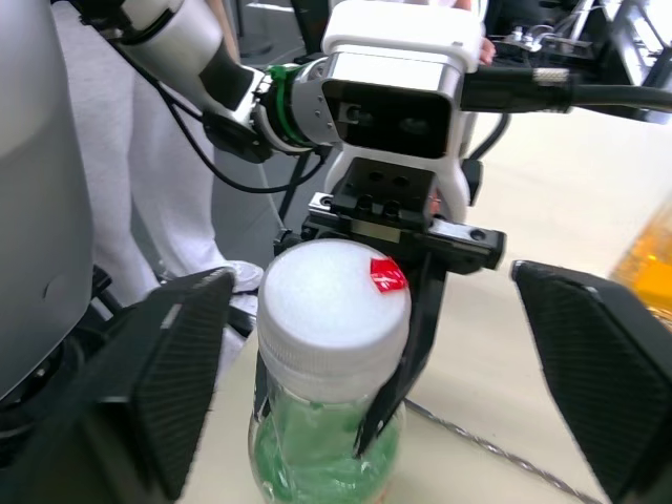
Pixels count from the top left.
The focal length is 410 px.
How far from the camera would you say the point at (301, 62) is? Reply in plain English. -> The camera is 278 mm from the point at (301, 62).
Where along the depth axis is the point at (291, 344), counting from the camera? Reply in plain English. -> Roughly 103 mm from the viewpoint.
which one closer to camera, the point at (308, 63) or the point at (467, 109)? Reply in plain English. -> The point at (467, 109) is closer.
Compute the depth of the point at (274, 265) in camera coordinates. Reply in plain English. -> Close to 119 mm.
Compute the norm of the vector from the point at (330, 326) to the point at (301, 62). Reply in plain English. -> Somewhere around 228 mm.
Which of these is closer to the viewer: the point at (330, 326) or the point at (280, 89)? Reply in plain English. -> I'd say the point at (330, 326).
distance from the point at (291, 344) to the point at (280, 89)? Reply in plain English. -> Best guess: 224 mm.
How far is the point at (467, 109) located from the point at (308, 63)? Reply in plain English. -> It comes to 164 mm.
